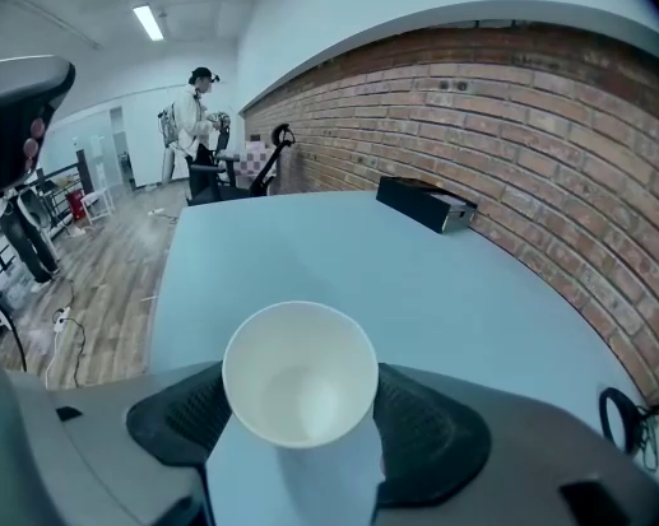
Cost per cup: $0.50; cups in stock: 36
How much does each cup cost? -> Each cup costs $0.50.
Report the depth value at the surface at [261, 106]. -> approximately 215.9 centimeters
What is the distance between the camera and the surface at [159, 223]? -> approximately 182.0 centimeters
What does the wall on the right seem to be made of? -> Brick
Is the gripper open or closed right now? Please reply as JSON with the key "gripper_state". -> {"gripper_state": "open"}
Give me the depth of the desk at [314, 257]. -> approximately 31.9 centimeters
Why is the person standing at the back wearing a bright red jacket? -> The jacket is white, not red.
